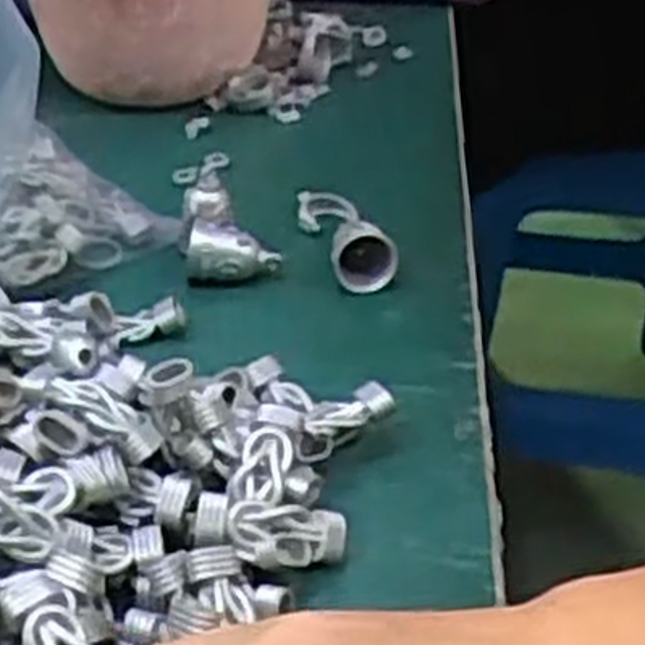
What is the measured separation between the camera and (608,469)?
51.30 inches

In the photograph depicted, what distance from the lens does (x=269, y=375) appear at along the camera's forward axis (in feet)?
1.40

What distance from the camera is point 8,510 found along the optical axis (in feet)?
1.06

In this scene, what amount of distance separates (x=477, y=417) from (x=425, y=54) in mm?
308

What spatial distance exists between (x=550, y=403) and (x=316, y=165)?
30.73 inches

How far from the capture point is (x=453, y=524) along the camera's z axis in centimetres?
38.0

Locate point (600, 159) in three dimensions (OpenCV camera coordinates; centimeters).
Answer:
(25.2, -14.8, 114.1)

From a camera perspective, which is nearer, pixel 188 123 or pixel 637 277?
pixel 188 123

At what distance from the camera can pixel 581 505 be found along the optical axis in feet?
4.26

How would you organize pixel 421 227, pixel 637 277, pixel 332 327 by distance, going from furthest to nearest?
pixel 637 277 > pixel 421 227 > pixel 332 327

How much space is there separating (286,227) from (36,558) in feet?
0.78

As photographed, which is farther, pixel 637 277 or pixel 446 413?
pixel 637 277

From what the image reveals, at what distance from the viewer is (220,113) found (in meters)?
0.62

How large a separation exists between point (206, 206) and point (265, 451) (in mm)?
163

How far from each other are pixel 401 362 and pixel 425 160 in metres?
0.16

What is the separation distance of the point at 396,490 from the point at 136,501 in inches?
3.38

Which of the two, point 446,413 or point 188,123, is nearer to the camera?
point 446,413

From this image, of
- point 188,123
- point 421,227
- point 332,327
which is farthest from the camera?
point 188,123

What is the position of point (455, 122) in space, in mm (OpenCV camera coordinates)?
(65, -99, 617)

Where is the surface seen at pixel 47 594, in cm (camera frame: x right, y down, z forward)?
(-6.7, 6.7, 29.2)

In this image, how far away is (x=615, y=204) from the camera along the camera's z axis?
1.20 m

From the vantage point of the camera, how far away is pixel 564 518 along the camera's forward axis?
51.14 inches

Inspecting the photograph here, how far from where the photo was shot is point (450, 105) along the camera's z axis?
631 millimetres
